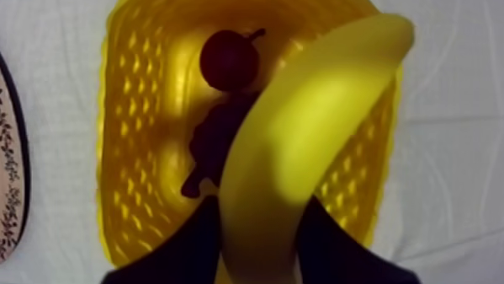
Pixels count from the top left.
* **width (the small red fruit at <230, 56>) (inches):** 1.8
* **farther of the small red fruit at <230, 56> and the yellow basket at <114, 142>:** small red fruit
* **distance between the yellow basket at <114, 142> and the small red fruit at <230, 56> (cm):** 11.3
